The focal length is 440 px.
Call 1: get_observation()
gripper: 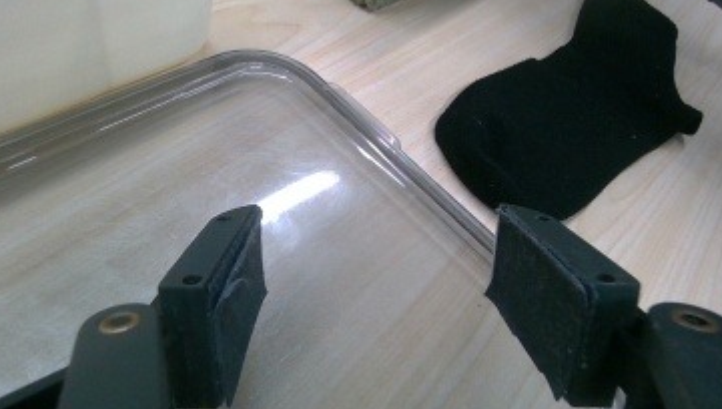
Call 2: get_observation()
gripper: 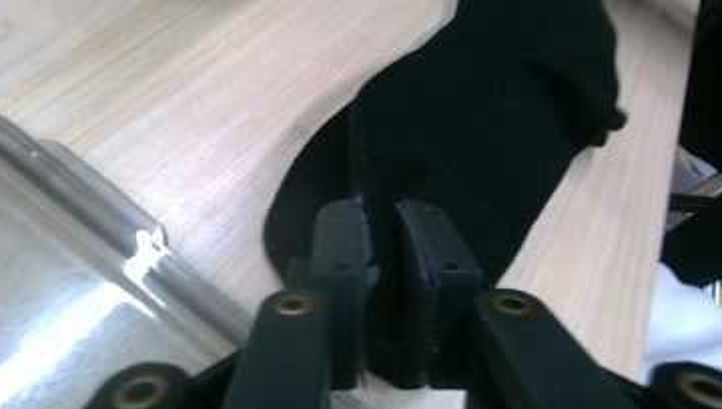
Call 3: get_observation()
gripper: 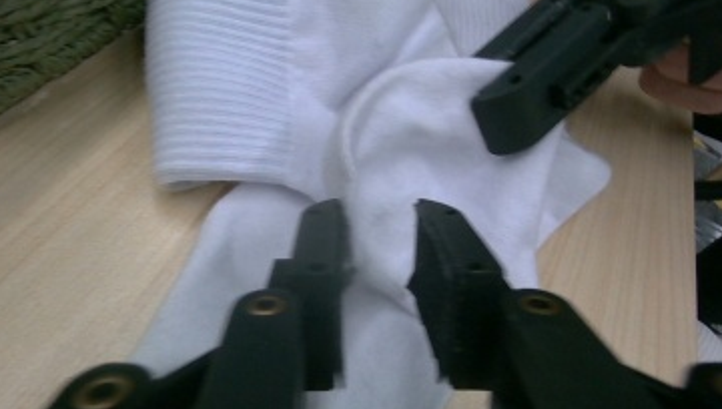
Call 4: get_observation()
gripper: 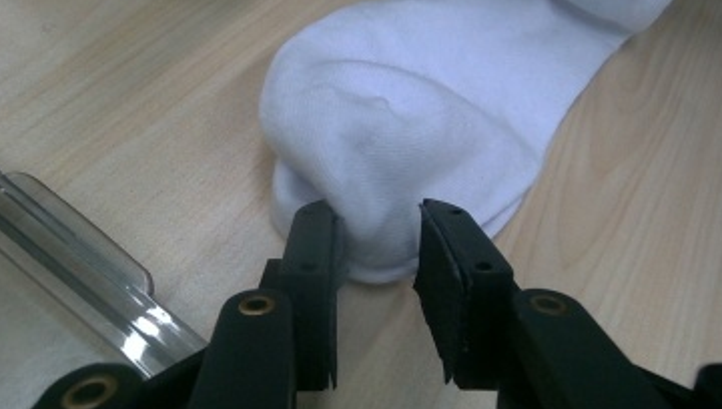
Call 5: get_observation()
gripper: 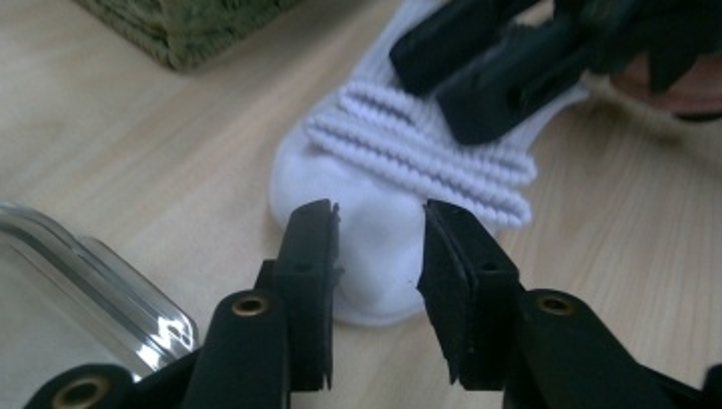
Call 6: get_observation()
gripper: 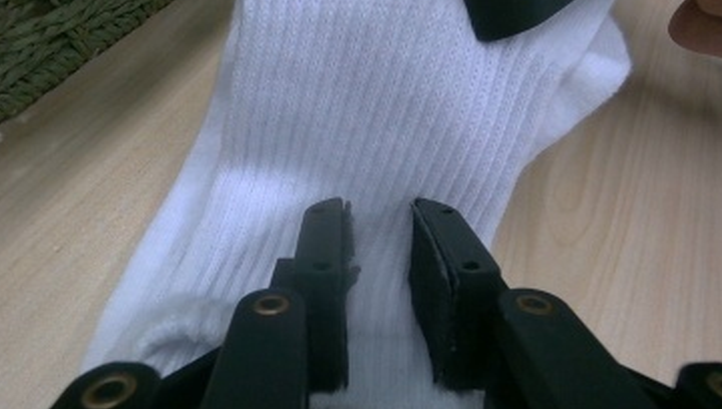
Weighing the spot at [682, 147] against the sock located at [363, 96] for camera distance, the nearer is the sock located at [363, 96].
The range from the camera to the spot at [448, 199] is 10.2 centimeters.
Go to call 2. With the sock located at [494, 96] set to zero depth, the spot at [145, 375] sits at -13.1 centimeters.
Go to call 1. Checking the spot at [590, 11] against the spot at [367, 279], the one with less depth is the spot at [367, 279].
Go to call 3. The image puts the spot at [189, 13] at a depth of 12.2 centimeters.
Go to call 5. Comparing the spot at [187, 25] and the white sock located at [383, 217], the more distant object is the spot at [187, 25].
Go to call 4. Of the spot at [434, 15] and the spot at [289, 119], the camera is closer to the spot at [289, 119].
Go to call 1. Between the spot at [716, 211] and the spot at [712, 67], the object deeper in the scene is the spot at [712, 67].
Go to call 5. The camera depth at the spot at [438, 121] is 14.6 centimeters.
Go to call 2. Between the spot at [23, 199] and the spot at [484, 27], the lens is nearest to the spot at [23, 199].
